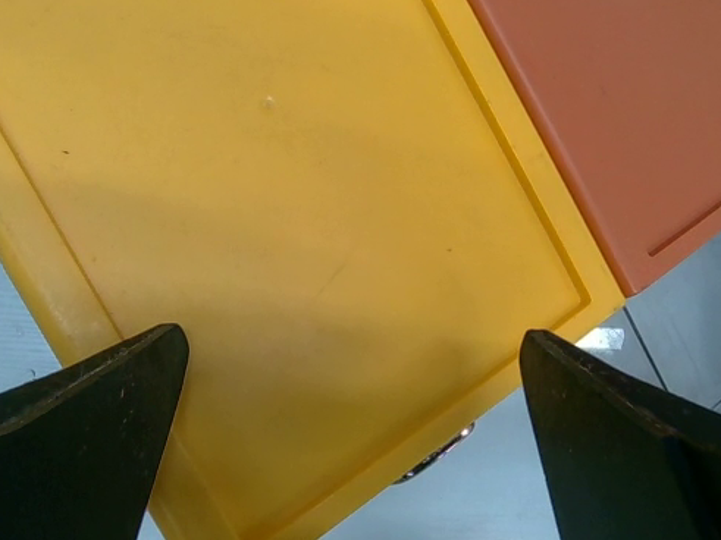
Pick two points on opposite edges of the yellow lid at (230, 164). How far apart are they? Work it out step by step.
Physical size ≈ 15.9 cm
Endpoints: (19, 289), (474, 21)
Size in the image = √((474 - 19)² + (289 - 21)²) = 528 px
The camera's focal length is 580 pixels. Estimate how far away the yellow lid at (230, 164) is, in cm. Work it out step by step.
Depth = focal length × physical size / size in the image = 580 × 15.9 / 528 = 17.5 cm
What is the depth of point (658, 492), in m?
0.080
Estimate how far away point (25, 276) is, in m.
0.140
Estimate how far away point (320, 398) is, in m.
0.160
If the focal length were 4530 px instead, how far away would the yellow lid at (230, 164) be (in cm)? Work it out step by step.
Depth = focal length × physical size / size in the image = 4530 × 15.9 / 528 = 136.4 cm
